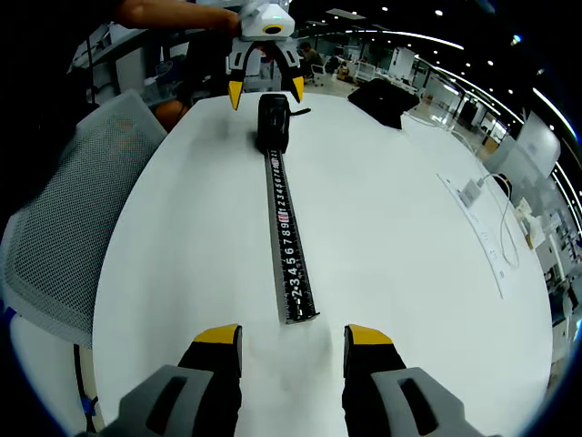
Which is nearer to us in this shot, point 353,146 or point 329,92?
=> Point 353,146
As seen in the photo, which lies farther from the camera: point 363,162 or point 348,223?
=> Point 363,162
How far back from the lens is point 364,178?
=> 0.265 meters
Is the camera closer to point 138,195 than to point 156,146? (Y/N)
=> Y
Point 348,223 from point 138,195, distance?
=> 0.293 meters
